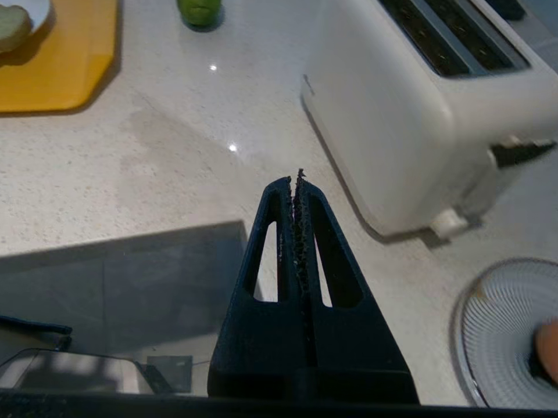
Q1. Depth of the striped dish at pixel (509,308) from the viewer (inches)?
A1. 13.6

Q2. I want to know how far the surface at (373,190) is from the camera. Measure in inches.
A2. 13.8

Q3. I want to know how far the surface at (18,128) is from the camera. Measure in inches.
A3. 15.2

